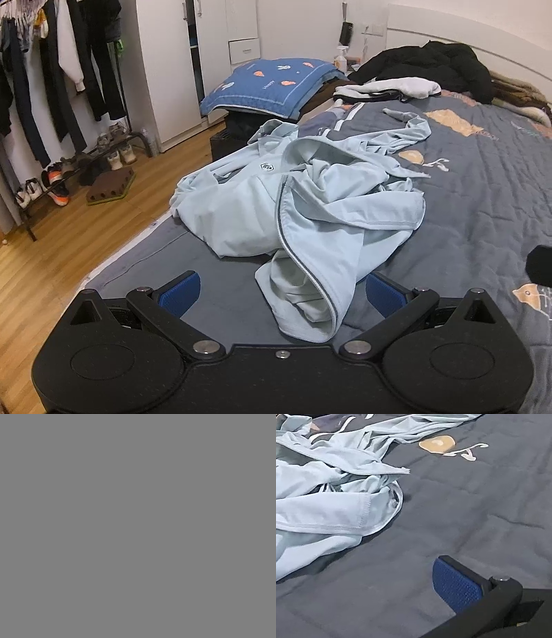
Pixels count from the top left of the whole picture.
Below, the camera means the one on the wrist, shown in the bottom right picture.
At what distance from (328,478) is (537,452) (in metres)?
0.327

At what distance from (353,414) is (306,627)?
476mm

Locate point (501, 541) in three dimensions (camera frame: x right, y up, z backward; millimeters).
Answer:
(95, -18, -334)

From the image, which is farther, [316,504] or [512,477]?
[512,477]

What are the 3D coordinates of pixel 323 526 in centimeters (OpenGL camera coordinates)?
(-9.1, -0.1, -31.1)

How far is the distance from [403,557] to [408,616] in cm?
7.3

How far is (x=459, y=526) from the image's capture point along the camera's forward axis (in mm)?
354

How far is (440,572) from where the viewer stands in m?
0.130

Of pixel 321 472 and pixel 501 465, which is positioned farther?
pixel 501 465

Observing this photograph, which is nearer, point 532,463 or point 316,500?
point 316,500

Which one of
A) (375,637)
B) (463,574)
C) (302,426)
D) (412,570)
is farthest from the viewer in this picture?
(302,426)

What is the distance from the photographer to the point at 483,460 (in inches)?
17.61

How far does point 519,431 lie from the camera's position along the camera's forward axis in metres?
0.524

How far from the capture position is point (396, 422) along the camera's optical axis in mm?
535

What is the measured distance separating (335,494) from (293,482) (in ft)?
0.176

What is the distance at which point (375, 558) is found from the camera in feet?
1.061

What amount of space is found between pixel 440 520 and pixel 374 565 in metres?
0.095

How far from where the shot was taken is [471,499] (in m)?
0.384

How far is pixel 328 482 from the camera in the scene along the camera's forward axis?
33.8 centimetres

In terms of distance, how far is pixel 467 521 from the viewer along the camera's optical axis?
359 mm

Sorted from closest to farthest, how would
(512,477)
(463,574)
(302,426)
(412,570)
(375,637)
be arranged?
(463,574), (375,637), (412,570), (512,477), (302,426)

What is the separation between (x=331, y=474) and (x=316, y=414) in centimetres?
71.9

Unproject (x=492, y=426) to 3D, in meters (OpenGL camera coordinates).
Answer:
(0.148, 0.170, -0.542)
